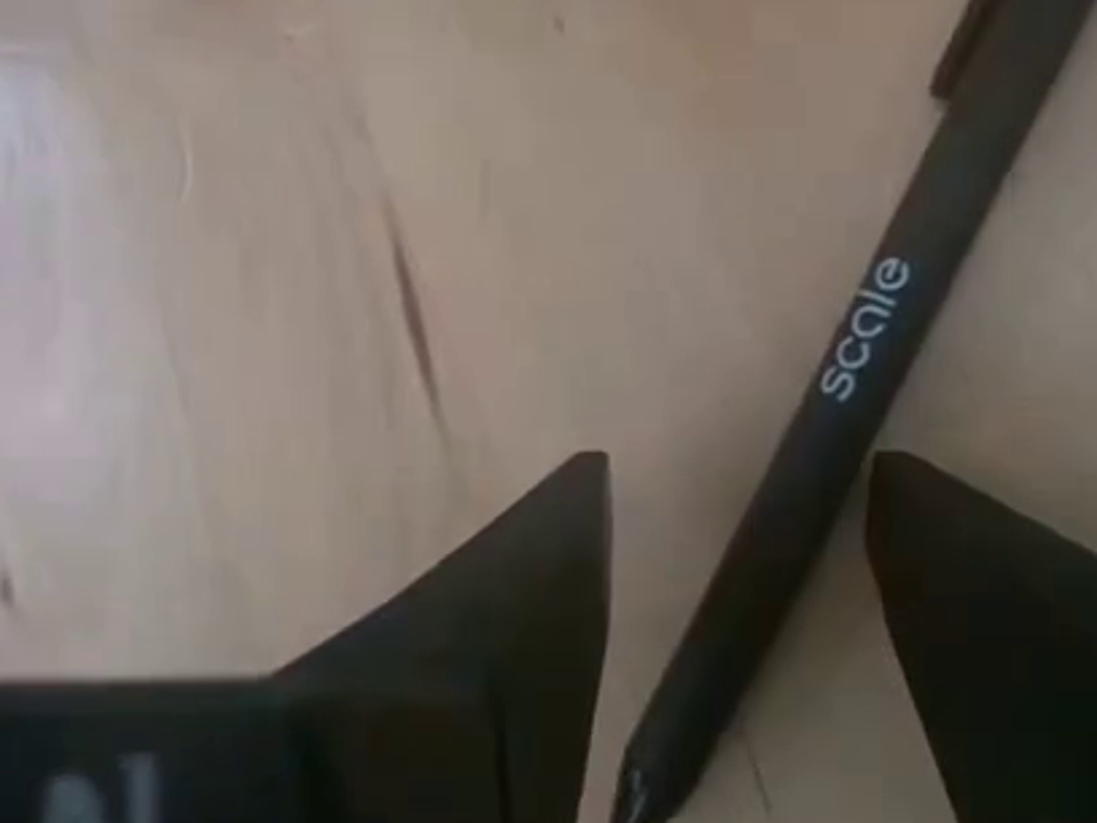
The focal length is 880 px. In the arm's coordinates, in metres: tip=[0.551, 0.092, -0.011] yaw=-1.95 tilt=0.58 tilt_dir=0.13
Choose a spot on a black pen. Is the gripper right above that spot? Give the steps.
Black pen: pixel (883, 316)
Going straight down, the gripper lands at: (752, 500)
Error right in the image ≈ 0.017 m
Error up in the image ≈ 0.021 m
Image right, in the arm's axes = (cos(yaw), sin(yaw)) = (cos(-1.95), sin(-1.95)) = (-0.370, -0.929)
Image up, in the arm's axes = (-sin(yaw), cos(yaw)) = (0.929, -0.370)
Move = error right × image right + error up × image up = 0.017 × (-0.370, -0.929) + 0.021 × (0.929, -0.370) = (0.013, -0.024) m
Goal = tip + move = (0.551, 0.092) + (0.013, -0.024) = (0.564, 0.068) m
Length of the move = √(0.013² + (-0.024)²) = 0.027 m
Lined up (within 0.02 m)? 0.027 ≥ 0.02, so no
